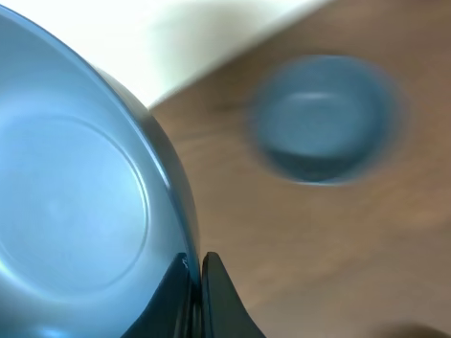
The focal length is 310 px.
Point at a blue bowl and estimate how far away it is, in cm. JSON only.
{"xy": [325, 122], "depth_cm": 42.0}
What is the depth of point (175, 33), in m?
0.427
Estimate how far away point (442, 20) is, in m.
0.401
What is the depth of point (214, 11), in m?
0.425
